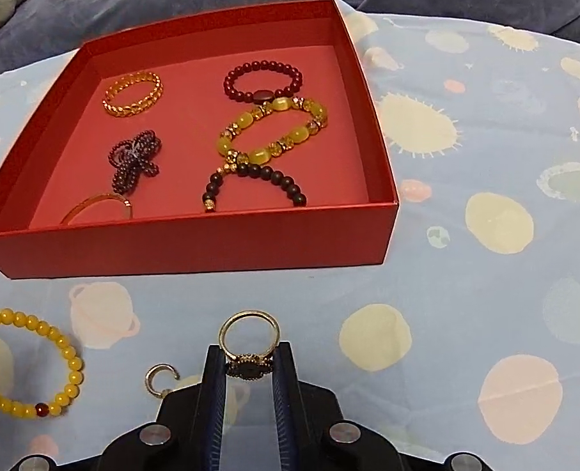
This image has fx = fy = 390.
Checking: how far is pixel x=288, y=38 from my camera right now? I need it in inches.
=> approximately 13.2 in
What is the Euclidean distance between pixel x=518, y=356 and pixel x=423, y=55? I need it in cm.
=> approximately 27.6 cm
